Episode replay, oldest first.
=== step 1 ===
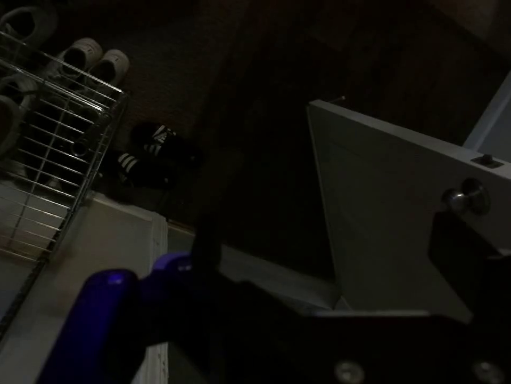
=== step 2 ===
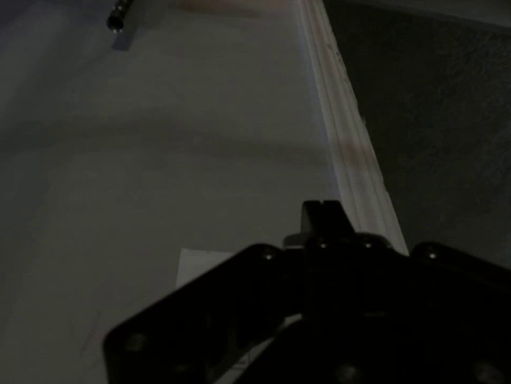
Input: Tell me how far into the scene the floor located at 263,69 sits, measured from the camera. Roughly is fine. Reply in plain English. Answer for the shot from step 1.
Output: The distance between the camera and the floor located at 263,69 comes out to 1.5 m.
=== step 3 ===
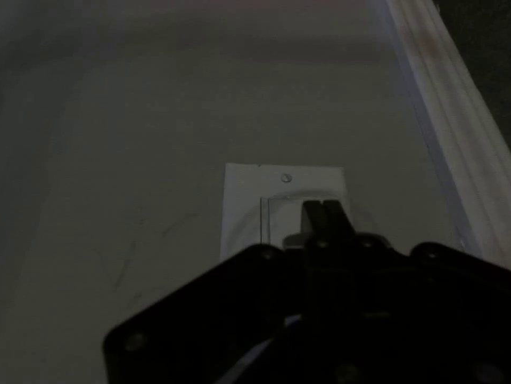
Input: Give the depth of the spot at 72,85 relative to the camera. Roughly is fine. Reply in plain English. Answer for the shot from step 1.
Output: The spot at 72,85 lies at roughly 1.3 m from the camera.
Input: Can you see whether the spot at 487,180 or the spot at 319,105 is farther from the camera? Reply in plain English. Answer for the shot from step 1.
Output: Between the spot at 487,180 and the spot at 319,105, the object deeper in the scene is the spot at 319,105.
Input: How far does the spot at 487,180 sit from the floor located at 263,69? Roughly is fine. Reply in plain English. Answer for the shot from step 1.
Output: Taking depth into account, the floor located at 263,69 and the spot at 487,180 are 1.0 m apart.
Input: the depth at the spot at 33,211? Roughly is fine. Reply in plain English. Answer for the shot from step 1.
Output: In camera coordinates, the spot at 33,211 has a depth of 1.2 m.
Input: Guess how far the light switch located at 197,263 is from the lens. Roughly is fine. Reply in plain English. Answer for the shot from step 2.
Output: The distance between the lens and the light switch located at 197,263 is 0.3 m.
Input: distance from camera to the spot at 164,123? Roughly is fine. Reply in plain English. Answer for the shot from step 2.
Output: From where the picture was taken, the spot at 164,123 is about 0.4 m away.
